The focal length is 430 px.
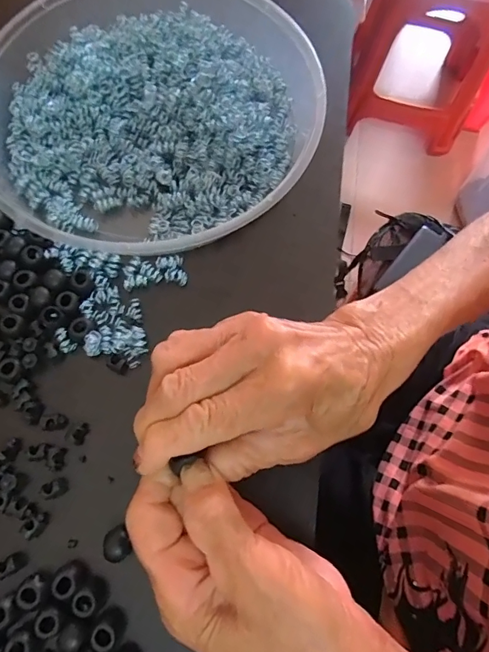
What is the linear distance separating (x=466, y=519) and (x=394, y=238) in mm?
563

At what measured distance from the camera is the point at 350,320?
0.791 ft

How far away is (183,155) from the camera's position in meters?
0.287

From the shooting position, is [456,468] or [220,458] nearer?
[220,458]

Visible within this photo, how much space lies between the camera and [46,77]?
0.303 m

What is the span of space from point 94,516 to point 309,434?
130 millimetres

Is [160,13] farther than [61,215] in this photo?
Yes

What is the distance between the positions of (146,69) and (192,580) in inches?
12.66

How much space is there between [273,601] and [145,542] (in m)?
0.061

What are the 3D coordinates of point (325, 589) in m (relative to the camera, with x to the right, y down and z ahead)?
(0.033, 0.108, 0.184)

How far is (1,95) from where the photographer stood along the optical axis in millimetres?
299

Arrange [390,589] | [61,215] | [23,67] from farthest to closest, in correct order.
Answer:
[390,589] > [23,67] > [61,215]

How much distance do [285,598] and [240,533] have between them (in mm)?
28

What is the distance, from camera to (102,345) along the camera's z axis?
257 millimetres

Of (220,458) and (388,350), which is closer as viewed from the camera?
(220,458)

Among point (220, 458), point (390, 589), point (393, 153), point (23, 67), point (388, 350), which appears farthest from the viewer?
point (393, 153)

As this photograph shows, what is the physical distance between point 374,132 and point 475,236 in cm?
103.7

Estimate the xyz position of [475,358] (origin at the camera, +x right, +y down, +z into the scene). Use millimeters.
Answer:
(209, 29, 399)

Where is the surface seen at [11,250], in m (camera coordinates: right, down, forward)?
(-0.150, -0.049, 0.271)

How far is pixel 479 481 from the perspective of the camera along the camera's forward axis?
12.05 inches

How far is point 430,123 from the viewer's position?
1.143 metres

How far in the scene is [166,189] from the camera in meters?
0.283

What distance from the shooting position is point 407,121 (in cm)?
114.1
